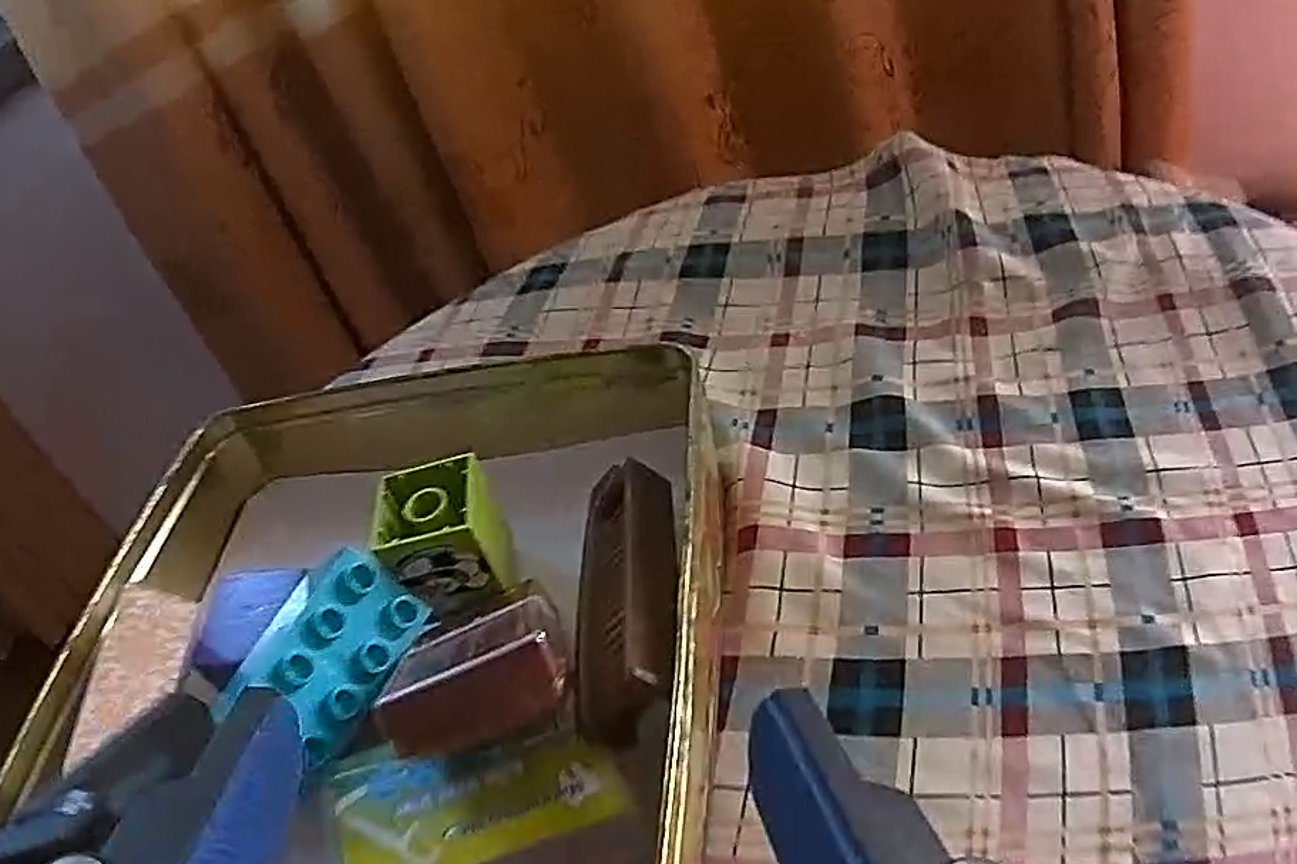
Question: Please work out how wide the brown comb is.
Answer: 2.5 cm

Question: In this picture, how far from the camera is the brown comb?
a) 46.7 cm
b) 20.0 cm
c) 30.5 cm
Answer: b) 20.0 cm

